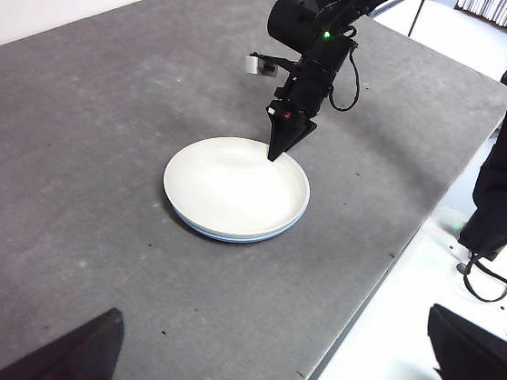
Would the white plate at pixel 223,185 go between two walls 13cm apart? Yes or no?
No
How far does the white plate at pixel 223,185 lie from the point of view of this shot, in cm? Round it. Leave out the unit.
61
